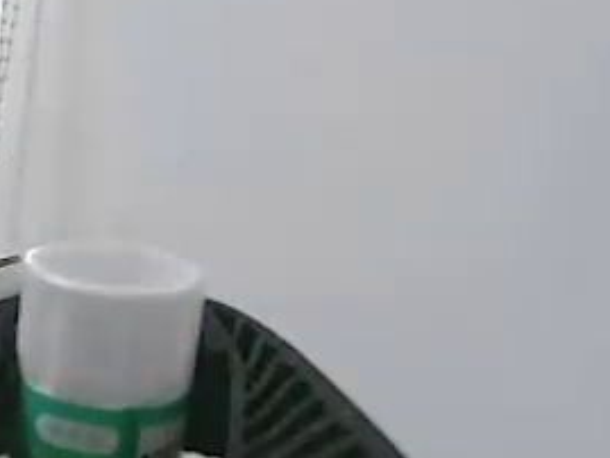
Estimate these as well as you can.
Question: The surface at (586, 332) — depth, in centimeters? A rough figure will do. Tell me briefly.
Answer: Looks like 48 centimetres.

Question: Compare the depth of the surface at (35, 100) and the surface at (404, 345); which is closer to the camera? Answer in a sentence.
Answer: The surface at (404, 345) is the nearer one.

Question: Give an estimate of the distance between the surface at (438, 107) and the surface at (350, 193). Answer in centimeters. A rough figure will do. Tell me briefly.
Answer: Best guess: 7 centimetres.

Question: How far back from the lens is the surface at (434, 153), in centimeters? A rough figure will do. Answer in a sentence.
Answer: That's 52 centimetres.

